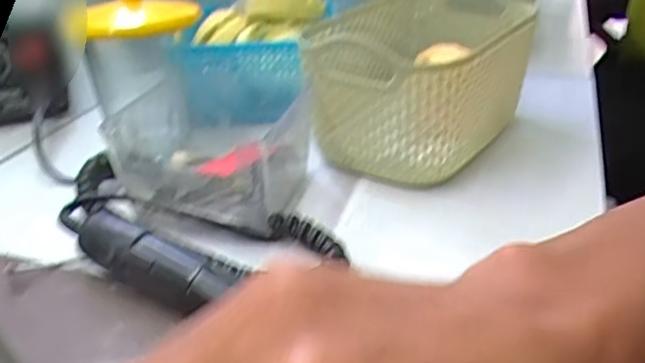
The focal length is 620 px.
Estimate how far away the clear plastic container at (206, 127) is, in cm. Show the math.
Endpoints: (98, 129), (309, 127)
Real size ≈ 12.7 cm
Size in the image = sqrt((309 - 98)^2 + (129 - 127)^2) = 211 px
Distance from the camera = focal length * real size / size in the image = 620 * 12.7 / 211 = 37.3 cm
